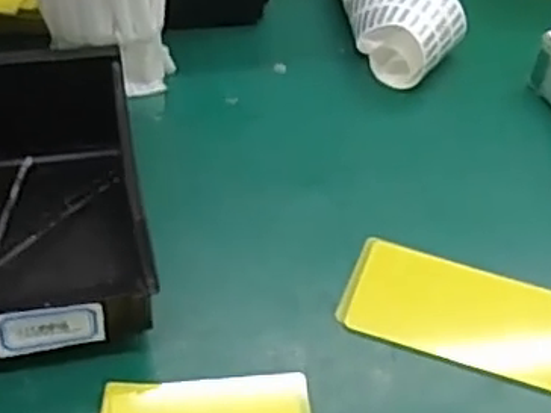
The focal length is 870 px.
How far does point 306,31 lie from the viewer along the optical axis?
0.687 metres

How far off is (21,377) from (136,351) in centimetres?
6.1

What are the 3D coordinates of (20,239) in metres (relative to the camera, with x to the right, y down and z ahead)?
(-0.147, 0.019, 0.504)

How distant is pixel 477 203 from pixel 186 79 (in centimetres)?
22.8

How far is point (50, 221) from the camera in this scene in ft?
1.699

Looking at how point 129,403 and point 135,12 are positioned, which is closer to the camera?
point 129,403

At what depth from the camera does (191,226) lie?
542 millimetres

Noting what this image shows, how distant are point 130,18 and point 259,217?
0.156m

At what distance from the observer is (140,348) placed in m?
0.479

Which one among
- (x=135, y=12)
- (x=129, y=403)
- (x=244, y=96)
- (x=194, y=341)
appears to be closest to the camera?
(x=129, y=403)

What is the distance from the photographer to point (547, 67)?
62.7cm

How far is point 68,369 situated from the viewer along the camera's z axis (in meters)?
0.463

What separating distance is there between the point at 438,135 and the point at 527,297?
0.150 meters

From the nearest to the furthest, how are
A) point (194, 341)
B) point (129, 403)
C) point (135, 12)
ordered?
point (129, 403) < point (194, 341) < point (135, 12)

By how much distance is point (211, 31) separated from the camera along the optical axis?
2.254 ft

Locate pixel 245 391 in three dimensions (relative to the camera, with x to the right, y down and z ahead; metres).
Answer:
(-0.015, 0.094, 0.447)

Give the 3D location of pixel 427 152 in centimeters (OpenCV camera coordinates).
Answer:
(10.6, -3.8, 60.1)

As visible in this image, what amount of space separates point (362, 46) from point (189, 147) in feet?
0.518

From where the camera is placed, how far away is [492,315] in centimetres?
49.9

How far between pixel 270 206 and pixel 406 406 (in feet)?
0.539

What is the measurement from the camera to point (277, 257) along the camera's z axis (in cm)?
52.5

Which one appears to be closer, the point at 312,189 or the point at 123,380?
the point at 123,380

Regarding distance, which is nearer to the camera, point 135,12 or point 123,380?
point 123,380
